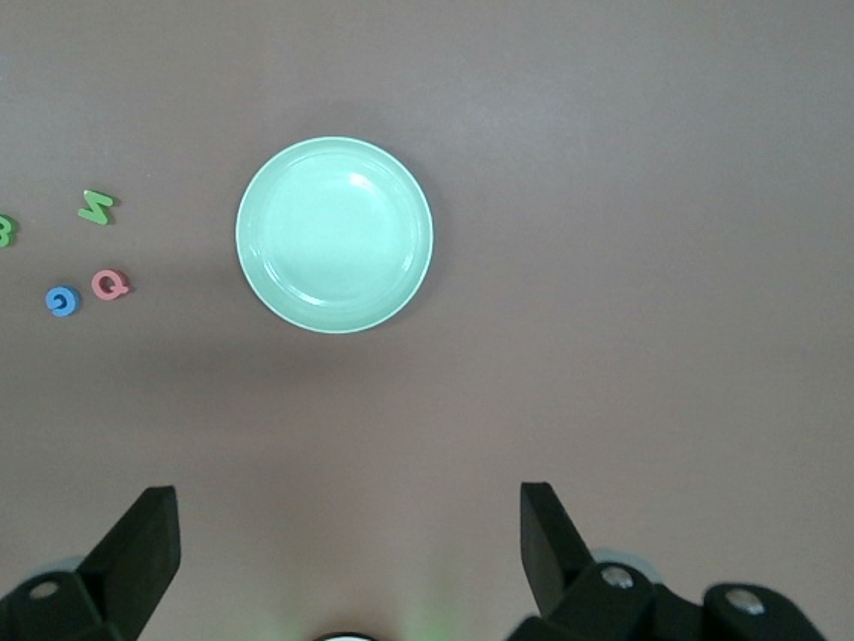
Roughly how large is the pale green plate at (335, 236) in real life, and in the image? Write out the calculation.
Physical size ≈ 19.9 cm
Edge pixels: (236, 235), (434, 235)
Size in pixels = 434 - 236 = 198 px
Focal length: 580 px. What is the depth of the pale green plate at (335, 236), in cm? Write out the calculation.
Depth = focal length × physical size / size in pixels = 580 × 19.9 / 198 = 58.3 cm
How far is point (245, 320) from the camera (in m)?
0.625
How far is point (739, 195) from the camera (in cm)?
59.4
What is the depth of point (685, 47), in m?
0.570
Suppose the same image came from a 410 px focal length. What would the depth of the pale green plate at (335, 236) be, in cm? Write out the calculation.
Depth = focal length × physical size / size in pixels = 410 × 19.9 / 198 = 41.2 cm
